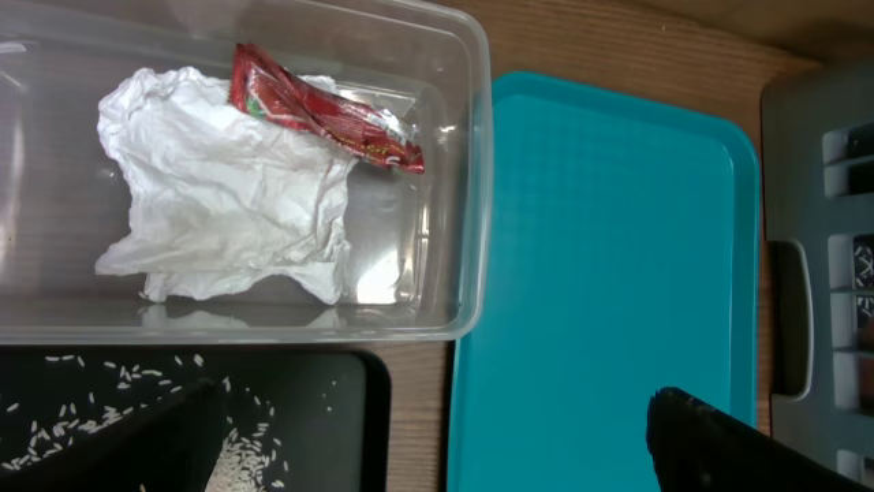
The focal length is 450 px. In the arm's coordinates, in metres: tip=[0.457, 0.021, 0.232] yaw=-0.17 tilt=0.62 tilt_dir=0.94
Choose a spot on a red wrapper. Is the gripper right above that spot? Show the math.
Red wrapper: pixel (271, 94)
Where the gripper would land: (345, 329)
Error right in the image ≈ -0.049 m
Error up in the image ≈ 0.147 m
Image right, in the arm's axes = (cos(yaw), sin(yaw)) = (cos(-0.17), sin(-0.17)) = (0.986, -0.169)
Image up, in the arm's axes = (-sin(yaw), cos(yaw)) = (0.169, 0.986)
Move = error right × image right + error up × image up = -0.049 × (0.986, -0.169) + 0.147 × (0.169, 0.986) = (-0.023, 0.153) m
New position = tip + move = (0.457, 0.021) + (-0.023, 0.153) = (0.434, 0.174) m
Length of the move = √((-0.023)² + 0.153²) = 0.155 m
Lined up (within 0.02 m)? 0.155 ≥ 0.02, so no
